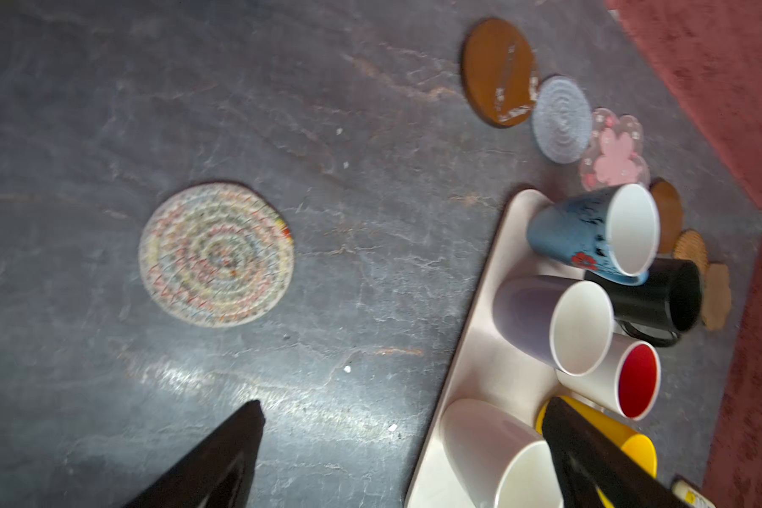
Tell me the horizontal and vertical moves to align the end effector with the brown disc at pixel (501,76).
Right 11.2 cm, up 10.8 cm.
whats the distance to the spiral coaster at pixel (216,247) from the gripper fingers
About 20.4 cm.
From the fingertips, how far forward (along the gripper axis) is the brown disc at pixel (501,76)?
About 31.1 cm.
